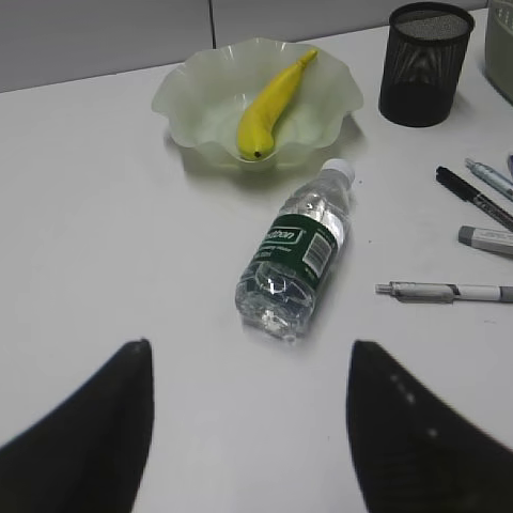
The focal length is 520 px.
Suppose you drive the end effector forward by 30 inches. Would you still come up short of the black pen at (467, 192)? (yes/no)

No.

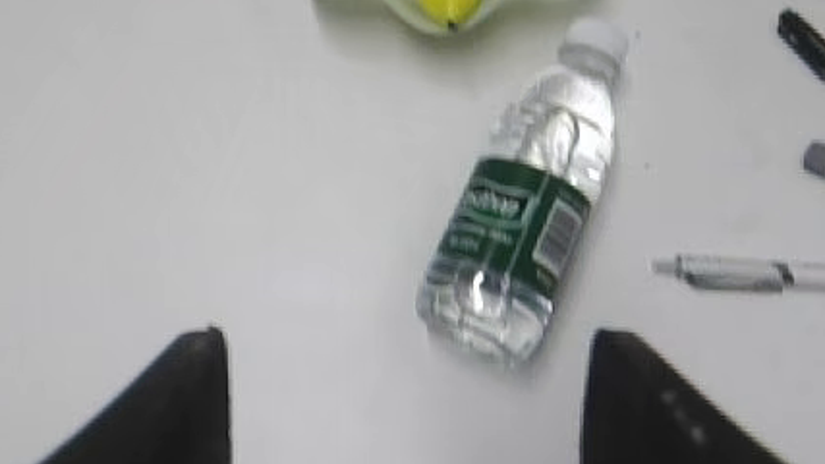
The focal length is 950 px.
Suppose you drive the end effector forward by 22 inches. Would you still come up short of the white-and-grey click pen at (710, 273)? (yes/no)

No.

